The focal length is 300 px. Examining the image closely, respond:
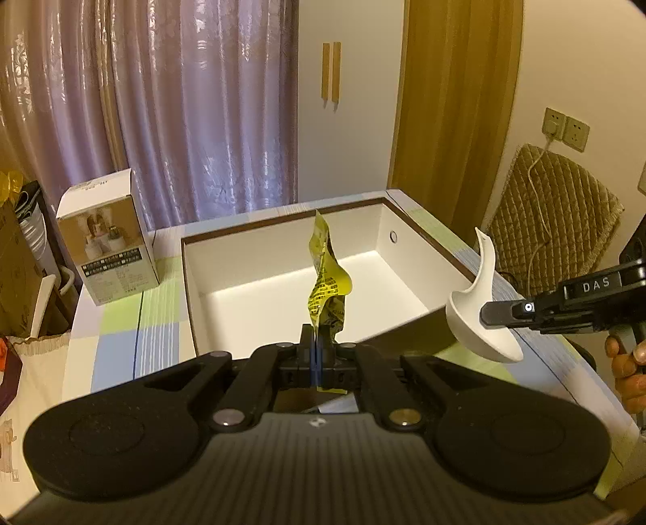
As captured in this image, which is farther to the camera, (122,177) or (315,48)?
(315,48)

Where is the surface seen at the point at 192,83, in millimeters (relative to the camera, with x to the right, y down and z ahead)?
(-575, -797, 1126)

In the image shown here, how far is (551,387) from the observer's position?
0.323 meters

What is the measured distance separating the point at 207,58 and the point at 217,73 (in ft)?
0.291

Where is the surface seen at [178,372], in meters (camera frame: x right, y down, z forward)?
(-0.041, 0.034, 0.077)

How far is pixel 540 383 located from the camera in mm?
333

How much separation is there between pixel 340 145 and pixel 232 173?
0.691 m

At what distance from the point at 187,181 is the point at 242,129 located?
0.386m

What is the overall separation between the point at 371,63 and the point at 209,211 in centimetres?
116.9

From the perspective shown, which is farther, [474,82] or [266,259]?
[474,82]

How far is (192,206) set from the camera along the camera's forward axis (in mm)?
1505

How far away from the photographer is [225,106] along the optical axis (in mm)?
1242

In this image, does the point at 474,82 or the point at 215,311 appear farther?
the point at 474,82

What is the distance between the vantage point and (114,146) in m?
1.070

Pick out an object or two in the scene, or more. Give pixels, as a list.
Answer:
- crinkled yellow packet (328, 283)

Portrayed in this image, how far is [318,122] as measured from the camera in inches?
44.89

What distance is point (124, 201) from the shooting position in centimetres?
37.0

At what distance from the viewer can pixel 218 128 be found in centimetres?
130.2
